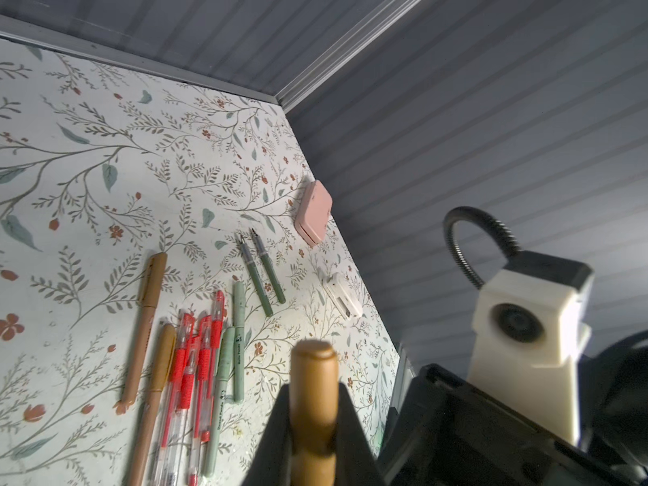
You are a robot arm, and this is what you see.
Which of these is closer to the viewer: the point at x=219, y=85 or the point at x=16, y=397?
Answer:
The point at x=16, y=397
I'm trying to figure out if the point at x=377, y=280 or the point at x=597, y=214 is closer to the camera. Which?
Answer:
The point at x=597, y=214
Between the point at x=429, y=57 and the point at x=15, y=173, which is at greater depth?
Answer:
The point at x=429, y=57
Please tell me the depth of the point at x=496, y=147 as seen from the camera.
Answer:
0.600 meters
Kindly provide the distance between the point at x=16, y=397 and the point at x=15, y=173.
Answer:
0.165 meters
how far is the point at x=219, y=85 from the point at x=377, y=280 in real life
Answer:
0.587 meters
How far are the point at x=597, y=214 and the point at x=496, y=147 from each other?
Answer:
0.225 meters
